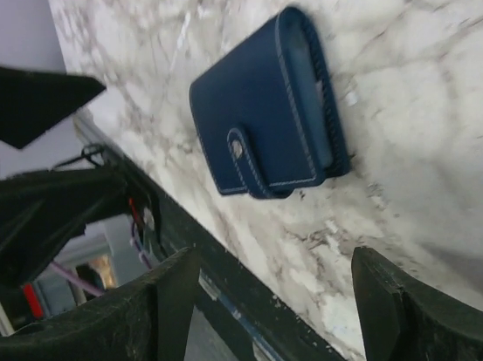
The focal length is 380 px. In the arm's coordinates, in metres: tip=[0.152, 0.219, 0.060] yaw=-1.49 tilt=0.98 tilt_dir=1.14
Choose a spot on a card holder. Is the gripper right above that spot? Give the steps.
Card holder: pixel (264, 106)
Going straight down, the gripper lands at: (363, 217)
Offset right in the picture ~ -0.045 m
Offset up in the picture ~ 0.047 m
Picture right, in the arm's axes = (cos(yaw), sin(yaw)) = (cos(-1.49), sin(-1.49)) = (0.081, -0.997)
Picture up, in the arm's axes = (-sin(yaw), cos(yaw)) = (0.997, 0.081)
Move = offset right * picture right + offset up * picture up = -0.045 * (0.081, -0.997) + 0.047 * (0.997, 0.081) = (0.043, 0.049) m
Goal = tip + move = (0.152, 0.219) + (0.043, 0.049) = (0.195, 0.268) m
Length of the move = sqrt(0.043**2 + 0.049**2) = 0.065 m
Lined up (within 0.02 m)? 0.065 >= 0.02, so no
